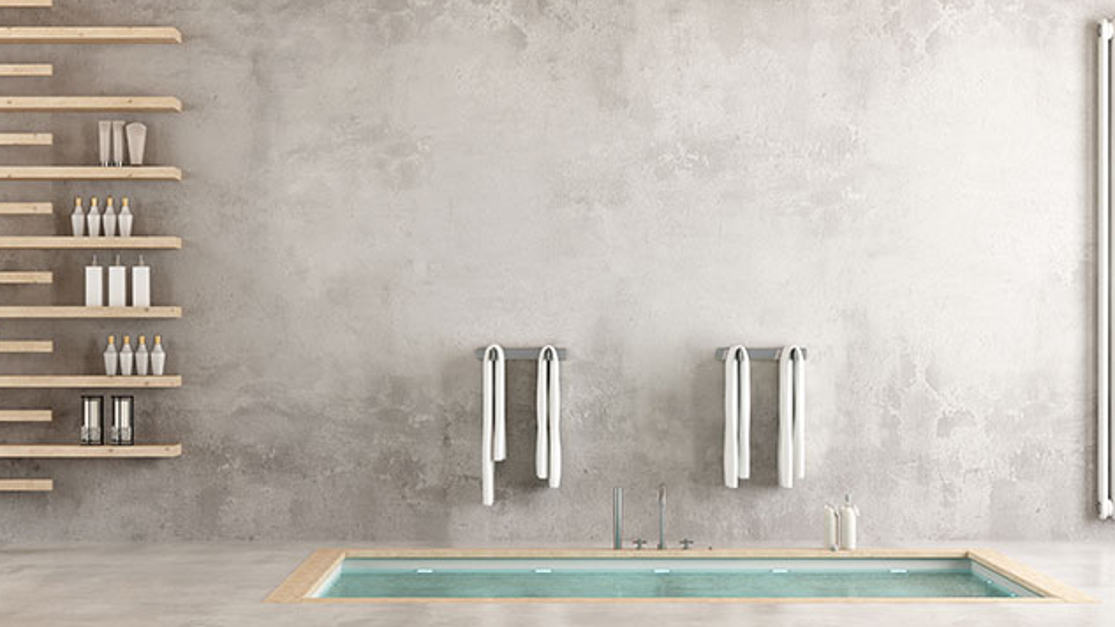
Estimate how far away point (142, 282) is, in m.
5.930
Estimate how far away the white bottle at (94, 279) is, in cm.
594.1
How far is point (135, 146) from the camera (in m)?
5.957
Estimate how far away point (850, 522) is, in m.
5.762
